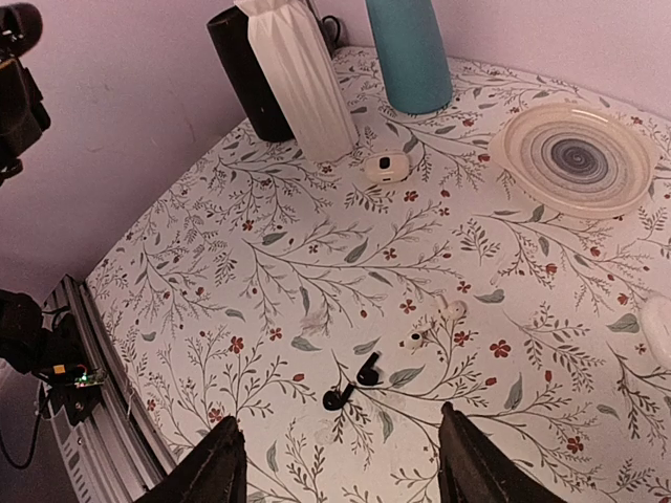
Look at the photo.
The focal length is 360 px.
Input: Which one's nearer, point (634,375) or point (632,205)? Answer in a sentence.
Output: Of the two, point (634,375) and point (632,205), the one nearest the camera is point (634,375).
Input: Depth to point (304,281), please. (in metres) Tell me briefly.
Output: From the lens, point (304,281) is about 0.373 metres away.
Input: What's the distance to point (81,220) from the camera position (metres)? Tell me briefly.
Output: The photo places point (81,220) at a depth of 0.543 metres.
